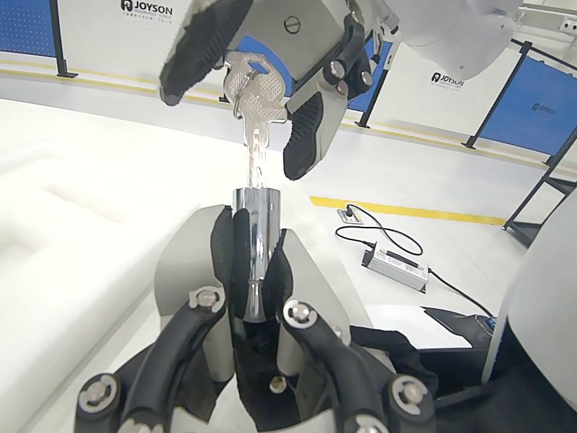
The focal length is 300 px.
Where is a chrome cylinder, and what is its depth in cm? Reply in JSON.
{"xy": [262, 203], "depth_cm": 12.0}
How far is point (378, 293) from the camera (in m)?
1.24
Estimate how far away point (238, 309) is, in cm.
11.6
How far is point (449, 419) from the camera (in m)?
0.54
